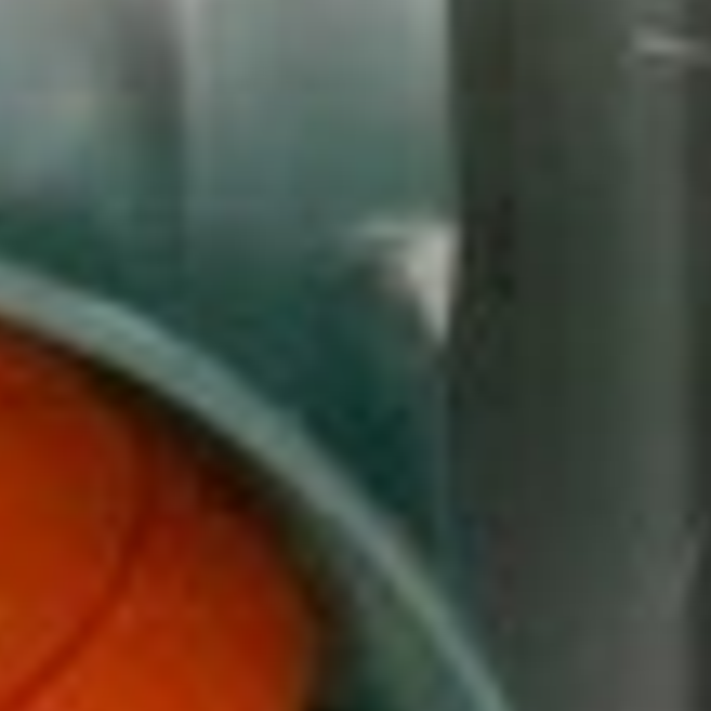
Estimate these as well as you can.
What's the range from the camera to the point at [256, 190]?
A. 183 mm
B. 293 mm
A
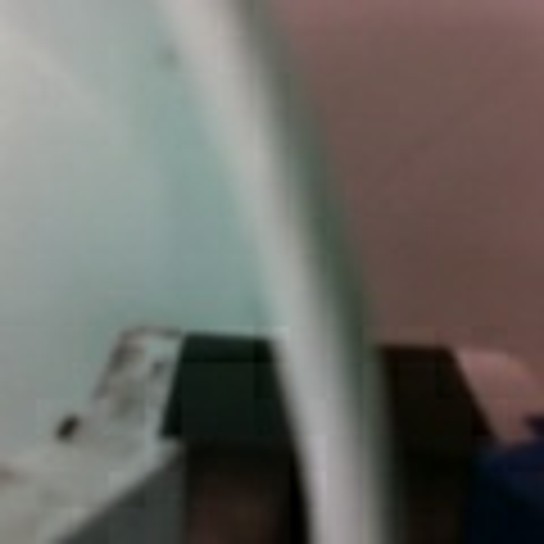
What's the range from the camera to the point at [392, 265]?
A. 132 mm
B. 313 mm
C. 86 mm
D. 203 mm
A
